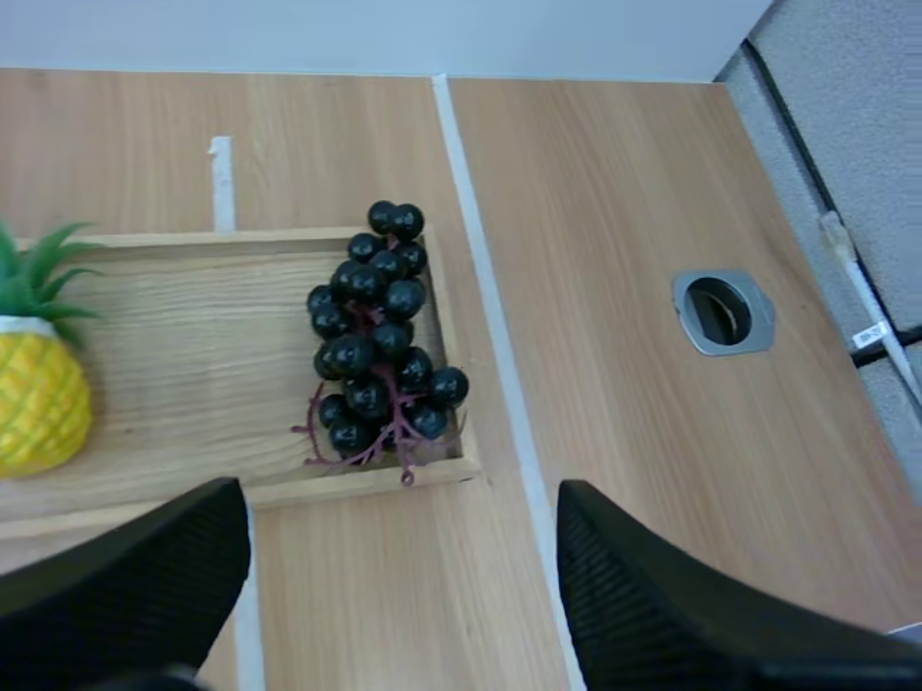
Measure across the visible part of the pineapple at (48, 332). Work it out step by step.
True size ≈ 11.5 cm
Edges: (48, 235), (48, 468)
Size in the image = 468 - 235 = 233 px
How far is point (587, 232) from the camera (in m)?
0.414
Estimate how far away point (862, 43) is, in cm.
39.3
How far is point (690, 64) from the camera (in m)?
0.482
